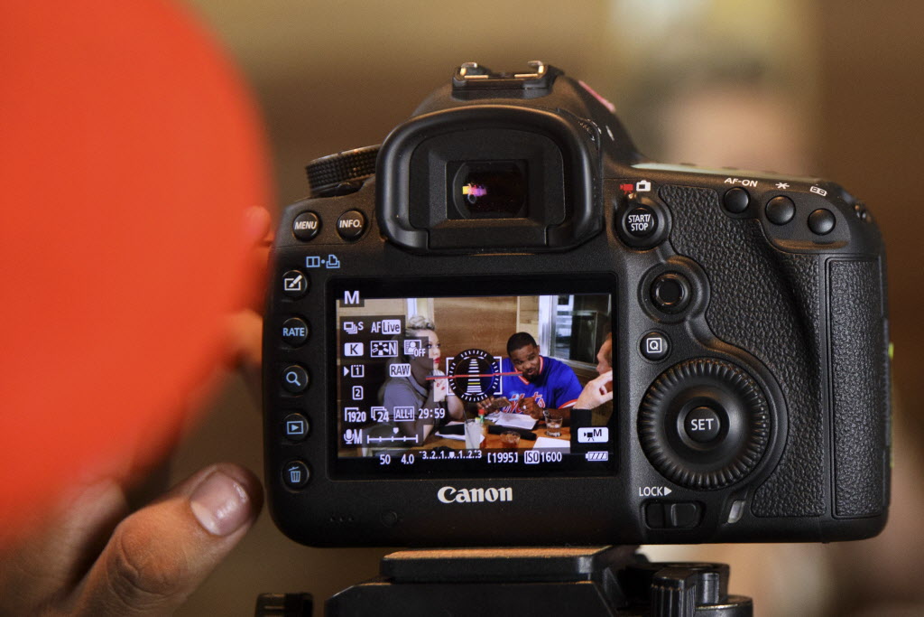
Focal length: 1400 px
In reality, the canon dslr camera at (577, 294) is 15.3 cm wide.
Measured point to point, the camera lcd screen at (470, 380) and the canon dslr camera at (577, 294) are 3.4 cm apart.
The canon dslr camera at (577, 294) appears at a camera distance of 34.3 cm.
